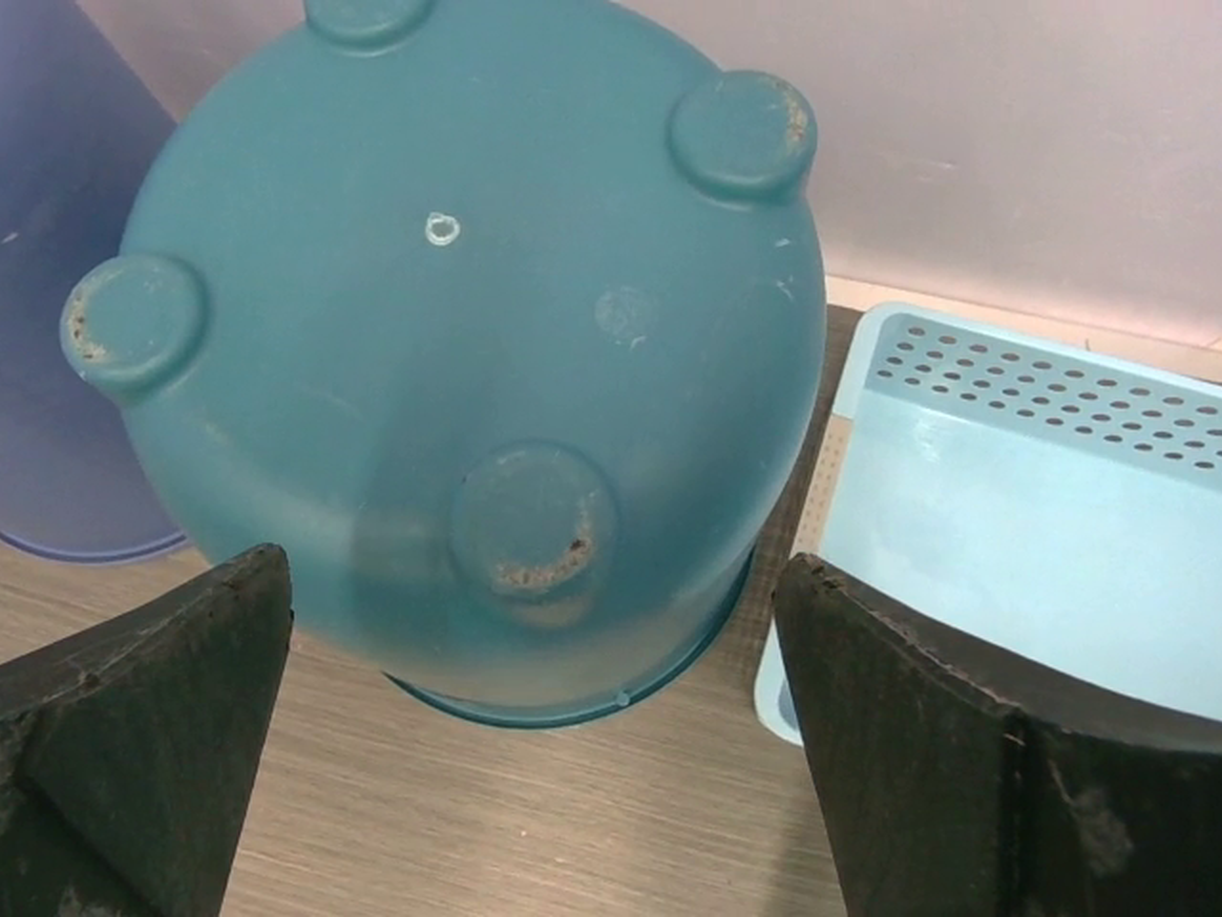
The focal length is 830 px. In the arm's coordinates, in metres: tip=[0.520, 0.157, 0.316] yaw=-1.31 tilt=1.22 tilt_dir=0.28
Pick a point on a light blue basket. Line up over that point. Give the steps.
Light blue basket: pixel (1100, 507)
Spot straight below the gripper: (539, 597)
Gap right in the picture ~ 0.285 m
Gap up in the picture ~ 0.094 m
Picture right, in the arm's axes = (cos(yaw), sin(yaw)) = (cos(-1.31), sin(-1.31)) = (0.258, -0.966)
Picture up, in the arm's axes = (-sin(yaw), cos(yaw)) = (0.966, 0.258)
Move = gap right * picture right + gap up * picture up = 0.285 * (0.258, -0.966) + 0.094 * (0.966, 0.258) = (0.164, -0.251) m
New position = tip + move = (0.520, 0.157) + (0.164, -0.251) = (0.684, -0.094) m
Length of the move = sqrt(0.164**2 + (-0.251)**2) = 0.300 m
Lined up before moving (within 0.02 m)? 0.300 >= 0.02, so no
